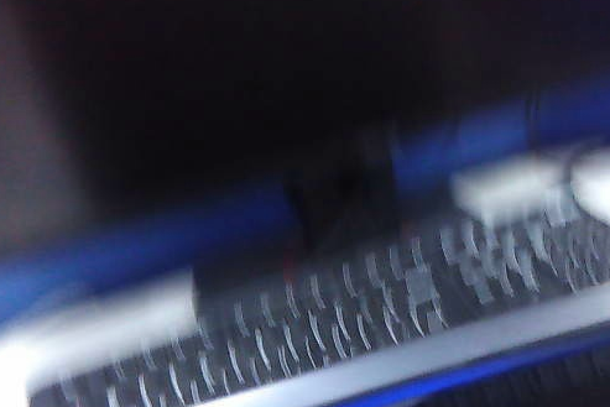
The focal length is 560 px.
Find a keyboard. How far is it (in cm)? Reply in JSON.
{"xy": [455, 269], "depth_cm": 41.7}
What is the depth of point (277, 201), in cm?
48.8
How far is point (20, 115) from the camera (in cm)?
26.6
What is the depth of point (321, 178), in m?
0.400
